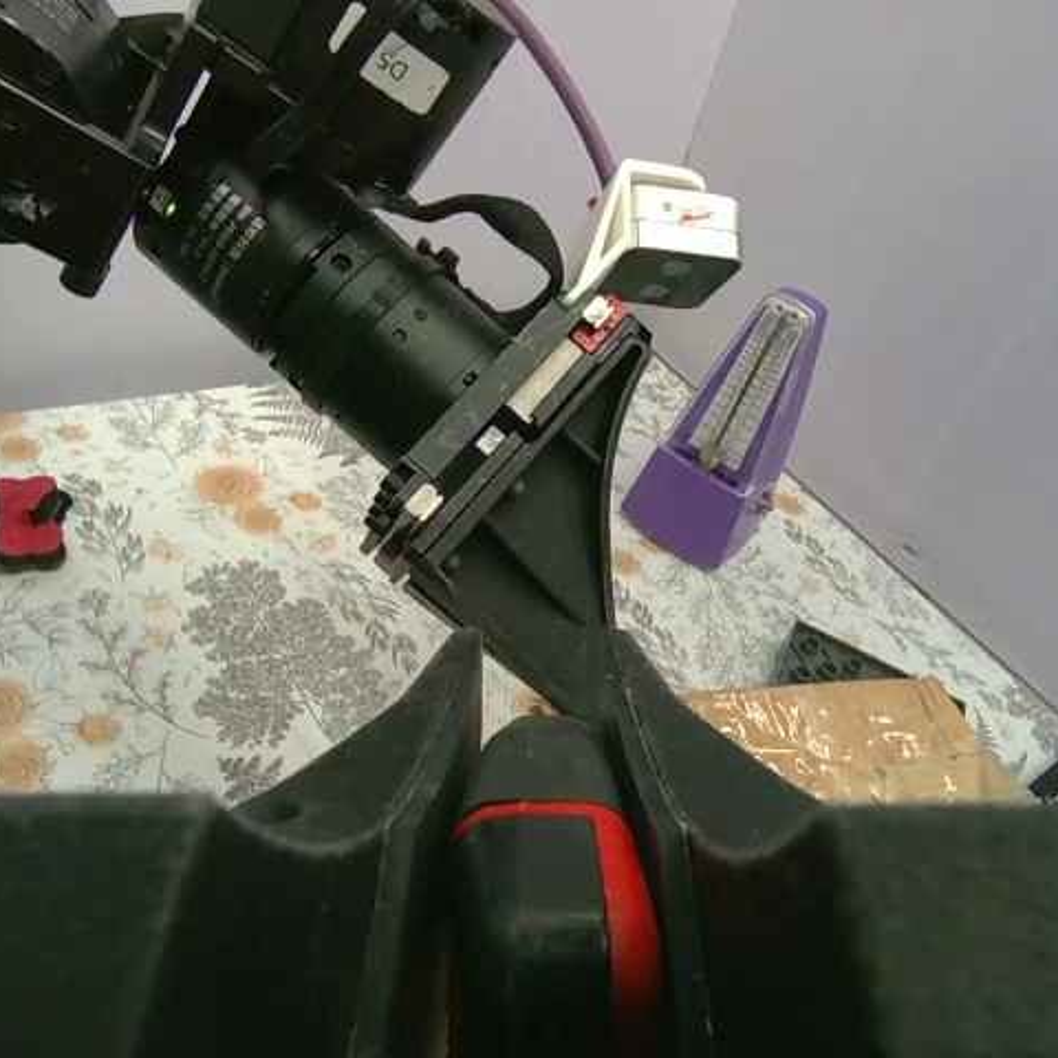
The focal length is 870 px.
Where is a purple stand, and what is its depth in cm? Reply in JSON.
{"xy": [699, 512], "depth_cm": 65.4}
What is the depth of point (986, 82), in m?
0.63
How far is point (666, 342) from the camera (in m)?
0.94
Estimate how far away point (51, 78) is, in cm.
19.7
